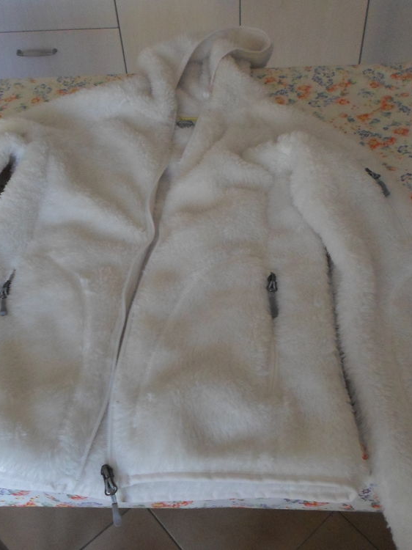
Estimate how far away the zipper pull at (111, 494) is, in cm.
46.2
